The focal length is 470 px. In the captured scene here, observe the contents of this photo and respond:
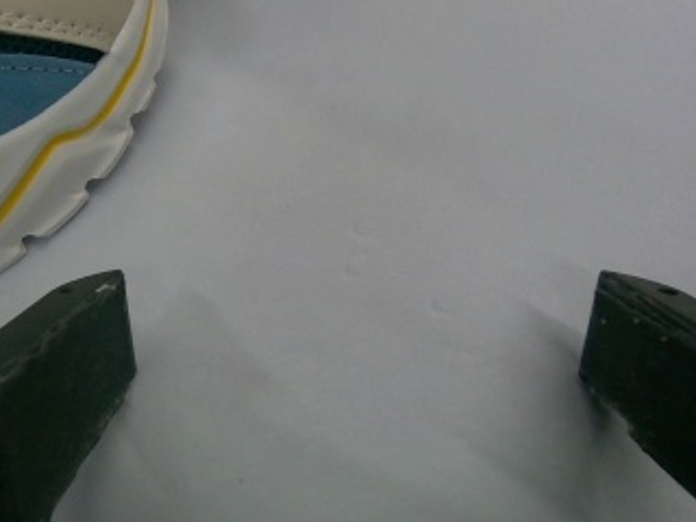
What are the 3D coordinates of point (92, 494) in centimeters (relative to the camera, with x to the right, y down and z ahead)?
(-4.6, 4.2, 8.2)

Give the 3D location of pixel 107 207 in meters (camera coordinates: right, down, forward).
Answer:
(-0.058, -0.013, 0.110)

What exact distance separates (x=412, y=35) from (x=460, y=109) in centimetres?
3.3

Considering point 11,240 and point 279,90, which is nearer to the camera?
point 11,240

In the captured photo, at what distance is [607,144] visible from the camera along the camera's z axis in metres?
0.131

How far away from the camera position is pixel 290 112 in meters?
0.129

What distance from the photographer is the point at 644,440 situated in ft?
0.246

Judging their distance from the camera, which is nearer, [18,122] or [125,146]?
[18,122]

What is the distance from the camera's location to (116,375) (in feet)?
0.244

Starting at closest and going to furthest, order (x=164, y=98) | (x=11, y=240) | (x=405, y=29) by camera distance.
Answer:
(x=11, y=240) < (x=164, y=98) < (x=405, y=29)

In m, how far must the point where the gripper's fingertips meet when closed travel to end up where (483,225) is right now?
0.035

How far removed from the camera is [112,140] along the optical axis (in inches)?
4.20

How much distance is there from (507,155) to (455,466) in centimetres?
7.9

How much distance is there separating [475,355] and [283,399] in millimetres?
40

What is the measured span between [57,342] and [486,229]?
92 millimetres

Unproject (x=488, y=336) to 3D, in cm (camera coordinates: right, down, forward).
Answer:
(3.0, 1.6, 10.3)

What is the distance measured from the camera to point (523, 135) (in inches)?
5.13

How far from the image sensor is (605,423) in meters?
0.096

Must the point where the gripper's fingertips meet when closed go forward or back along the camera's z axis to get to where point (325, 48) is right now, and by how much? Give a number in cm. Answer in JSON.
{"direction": "forward", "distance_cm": 2.9}

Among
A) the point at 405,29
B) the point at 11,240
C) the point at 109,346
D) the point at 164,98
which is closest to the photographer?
the point at 109,346

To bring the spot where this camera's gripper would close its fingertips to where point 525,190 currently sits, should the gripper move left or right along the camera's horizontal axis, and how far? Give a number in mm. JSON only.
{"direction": "right", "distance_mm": 43}

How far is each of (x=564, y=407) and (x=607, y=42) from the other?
11.7 cm

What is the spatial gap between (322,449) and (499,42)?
0.129 m

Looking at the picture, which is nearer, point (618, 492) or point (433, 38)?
point (618, 492)

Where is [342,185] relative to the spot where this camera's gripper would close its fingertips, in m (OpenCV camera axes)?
(-0.002, -0.025, 0.005)

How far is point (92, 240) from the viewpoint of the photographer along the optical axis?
0.348 ft

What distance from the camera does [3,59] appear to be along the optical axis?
0.084 metres
